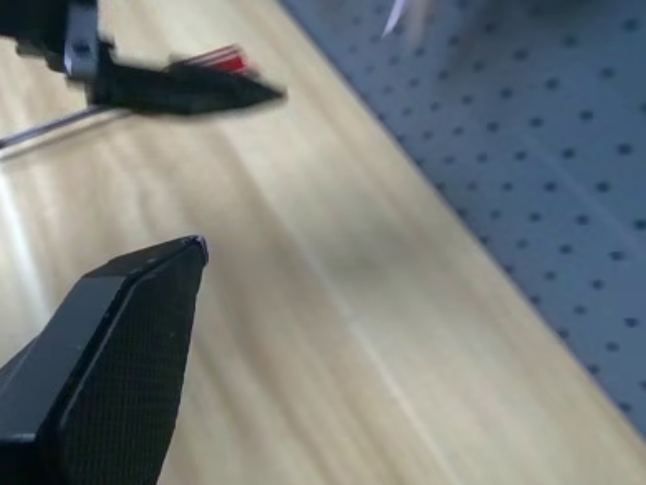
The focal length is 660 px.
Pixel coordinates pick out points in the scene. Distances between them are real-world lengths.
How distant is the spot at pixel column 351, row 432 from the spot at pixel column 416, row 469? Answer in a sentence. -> The spot at pixel column 351, row 432 lies at a distance from the spot at pixel column 416, row 469 of about 3.5 cm.
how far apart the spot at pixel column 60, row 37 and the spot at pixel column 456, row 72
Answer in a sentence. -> The 3D distance between the spot at pixel column 60, row 37 and the spot at pixel column 456, row 72 comes to 20.7 cm.
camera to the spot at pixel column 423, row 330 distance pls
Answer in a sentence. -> The spot at pixel column 423, row 330 sits 36.0 cm from the camera.
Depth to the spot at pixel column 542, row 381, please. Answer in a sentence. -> Seen from the camera, the spot at pixel column 542, row 381 lies at a depth of 34.6 cm.
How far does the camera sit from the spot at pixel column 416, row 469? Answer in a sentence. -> The spot at pixel column 416, row 469 appears at a camera distance of 31.7 cm.
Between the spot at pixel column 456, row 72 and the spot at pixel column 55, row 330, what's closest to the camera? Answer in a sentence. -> Between the spot at pixel column 456, row 72 and the spot at pixel column 55, row 330, the one closer to the camera is the spot at pixel column 55, row 330.
